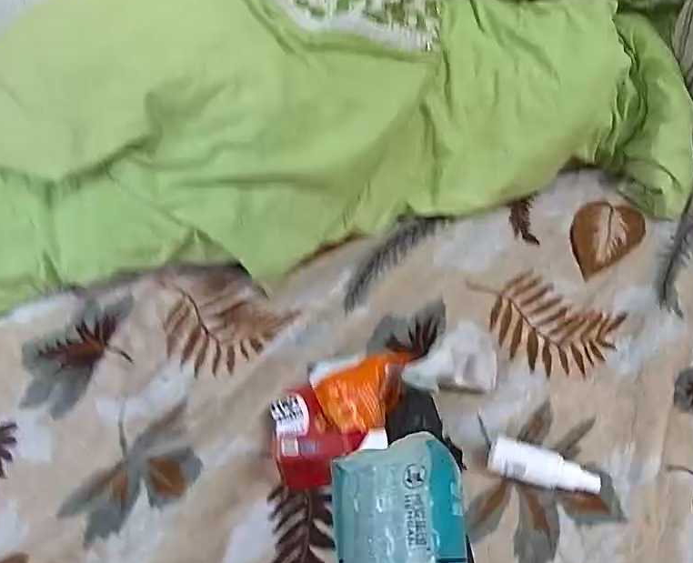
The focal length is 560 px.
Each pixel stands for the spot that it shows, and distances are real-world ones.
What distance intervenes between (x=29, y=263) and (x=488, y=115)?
57.4 centimetres

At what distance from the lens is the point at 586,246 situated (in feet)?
2.131

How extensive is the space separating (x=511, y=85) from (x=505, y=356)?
36.3 cm

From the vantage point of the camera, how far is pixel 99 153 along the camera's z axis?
531 mm

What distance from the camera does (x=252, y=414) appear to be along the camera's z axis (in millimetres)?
496

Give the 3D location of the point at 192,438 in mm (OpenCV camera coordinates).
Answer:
(-143, 137, 482)

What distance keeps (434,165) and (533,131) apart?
0.136 metres

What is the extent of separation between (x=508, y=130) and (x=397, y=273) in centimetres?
24.1

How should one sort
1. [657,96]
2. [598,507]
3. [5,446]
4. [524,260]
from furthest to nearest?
[657,96] → [524,260] → [5,446] → [598,507]

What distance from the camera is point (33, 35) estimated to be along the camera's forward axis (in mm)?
569

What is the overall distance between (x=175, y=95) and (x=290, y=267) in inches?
9.00

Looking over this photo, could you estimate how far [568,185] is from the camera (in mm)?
751

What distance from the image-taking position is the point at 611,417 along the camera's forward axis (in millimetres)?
469

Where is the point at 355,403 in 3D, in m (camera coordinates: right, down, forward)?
(0.006, 0.094, 0.428)

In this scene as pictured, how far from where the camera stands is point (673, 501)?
0.397 m

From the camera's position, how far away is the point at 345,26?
0.616 metres

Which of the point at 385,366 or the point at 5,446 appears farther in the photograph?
the point at 5,446

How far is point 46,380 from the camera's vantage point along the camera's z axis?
0.545m

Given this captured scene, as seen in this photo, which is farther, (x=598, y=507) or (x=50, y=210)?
(x=50, y=210)

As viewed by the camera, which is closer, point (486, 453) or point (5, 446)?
point (486, 453)

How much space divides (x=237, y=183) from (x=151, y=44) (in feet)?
0.634

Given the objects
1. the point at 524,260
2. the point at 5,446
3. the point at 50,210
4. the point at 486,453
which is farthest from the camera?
the point at 524,260

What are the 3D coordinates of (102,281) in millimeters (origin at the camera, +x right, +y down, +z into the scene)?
(-292, -12, 629)
